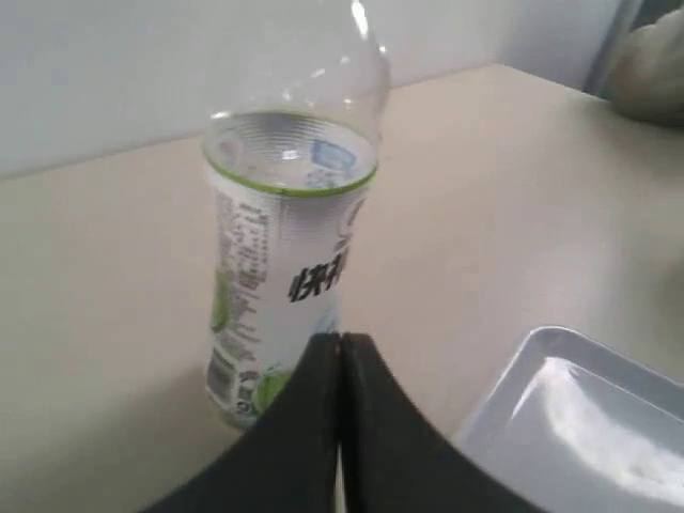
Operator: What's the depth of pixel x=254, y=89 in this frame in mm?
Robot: 550
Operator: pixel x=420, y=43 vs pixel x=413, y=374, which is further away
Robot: pixel x=420, y=43
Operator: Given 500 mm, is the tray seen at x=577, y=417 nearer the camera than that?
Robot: Yes
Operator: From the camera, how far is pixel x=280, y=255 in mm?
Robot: 200
